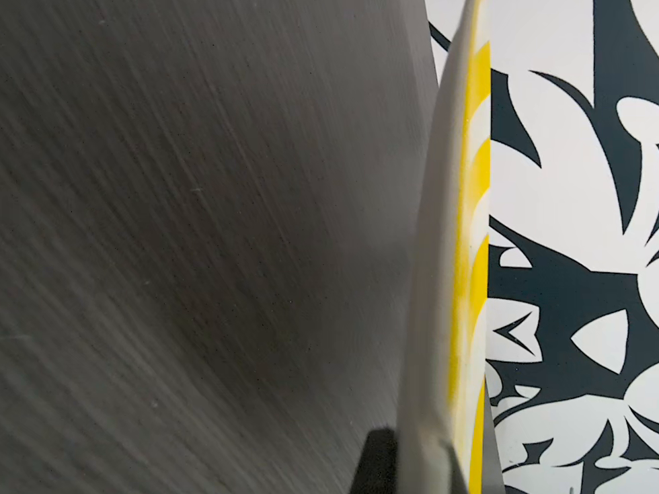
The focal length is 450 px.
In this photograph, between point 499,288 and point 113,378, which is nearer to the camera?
point 113,378

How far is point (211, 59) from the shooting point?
0.522 ft

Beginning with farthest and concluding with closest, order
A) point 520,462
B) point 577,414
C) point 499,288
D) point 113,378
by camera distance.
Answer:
1. point 520,462
2. point 577,414
3. point 499,288
4. point 113,378

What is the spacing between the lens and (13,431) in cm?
12.1

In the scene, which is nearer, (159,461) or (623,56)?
(159,461)

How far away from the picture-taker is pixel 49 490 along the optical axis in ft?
0.43

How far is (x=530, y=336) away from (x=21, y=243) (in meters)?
0.58

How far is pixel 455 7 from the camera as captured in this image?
0.34 metres

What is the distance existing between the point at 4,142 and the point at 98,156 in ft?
0.07

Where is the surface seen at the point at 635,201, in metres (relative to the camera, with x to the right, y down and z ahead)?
(0.293, -0.040, 0.391)

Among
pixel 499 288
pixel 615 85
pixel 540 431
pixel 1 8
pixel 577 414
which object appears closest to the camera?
pixel 1 8

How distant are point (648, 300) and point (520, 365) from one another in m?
0.21

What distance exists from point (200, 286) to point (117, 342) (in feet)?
0.10

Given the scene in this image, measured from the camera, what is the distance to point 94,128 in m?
0.13

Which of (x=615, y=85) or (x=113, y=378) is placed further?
(x=615, y=85)

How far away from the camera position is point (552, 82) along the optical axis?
350 mm

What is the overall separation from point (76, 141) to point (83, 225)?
0.067 ft

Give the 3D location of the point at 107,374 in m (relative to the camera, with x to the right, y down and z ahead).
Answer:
(-0.059, 0.032, 0.139)

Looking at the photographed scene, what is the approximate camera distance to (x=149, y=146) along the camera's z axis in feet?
0.47

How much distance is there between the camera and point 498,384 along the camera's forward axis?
68.2 cm

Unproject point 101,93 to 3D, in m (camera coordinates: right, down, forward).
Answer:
(-0.060, -0.039, 0.129)

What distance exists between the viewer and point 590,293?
487 mm

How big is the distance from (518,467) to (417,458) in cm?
89.6
